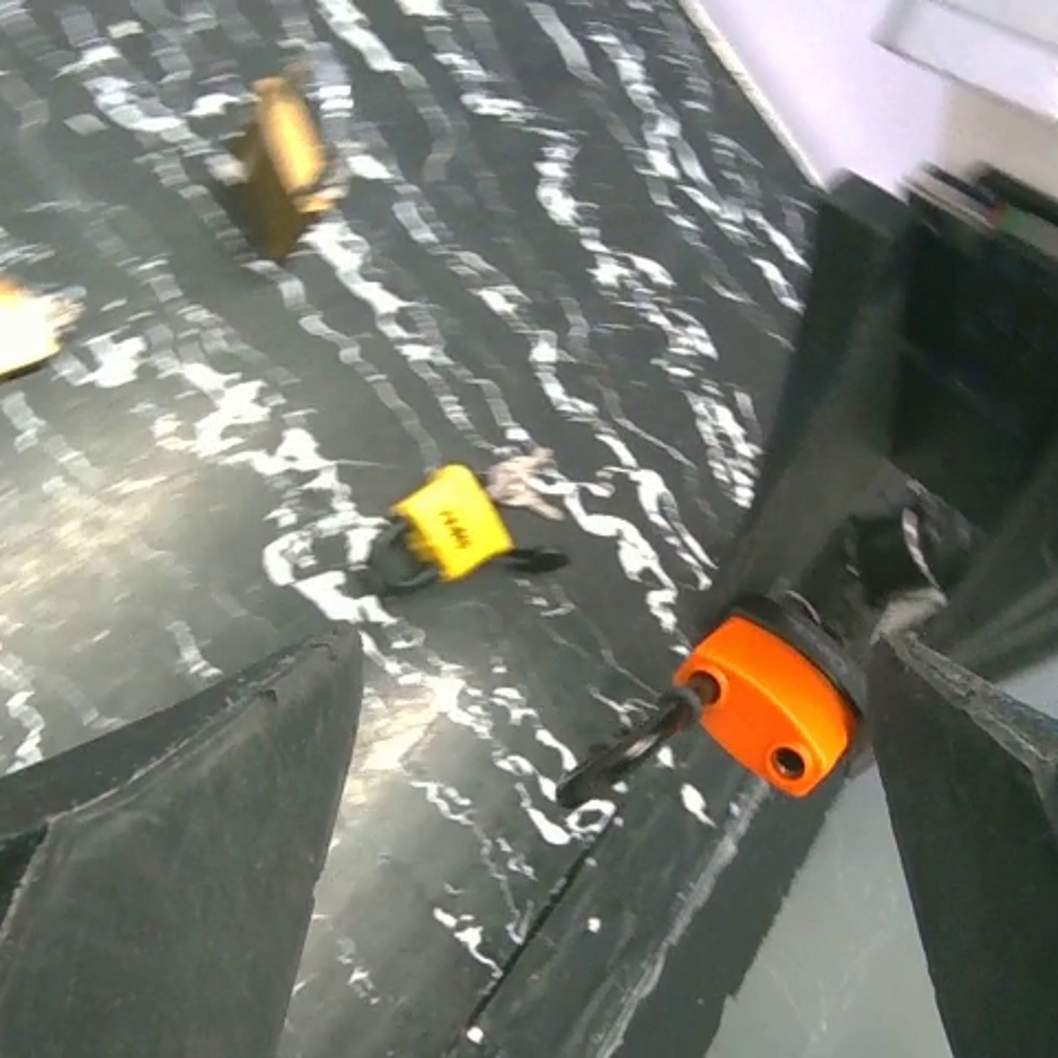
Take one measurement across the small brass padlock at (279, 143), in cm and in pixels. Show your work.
True span ≈ 7.4 cm
Endpoints: (267, 77), (298, 242)
Apparent span = √((298 − 267)² + (242 − 77)²) = 168 px
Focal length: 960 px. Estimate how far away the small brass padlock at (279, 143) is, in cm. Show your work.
Depth = focal length × true span ÷ apparent span = 960 × 7.4 ÷ 168 = 42.3 cm
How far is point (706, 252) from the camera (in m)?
0.66
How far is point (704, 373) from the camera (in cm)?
62.6
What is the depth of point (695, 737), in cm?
54.6
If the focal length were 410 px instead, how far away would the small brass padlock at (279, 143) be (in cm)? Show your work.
Depth = focal length × true span ÷ apparent span = 410 × 7.4 ÷ 168 = 18.1 cm
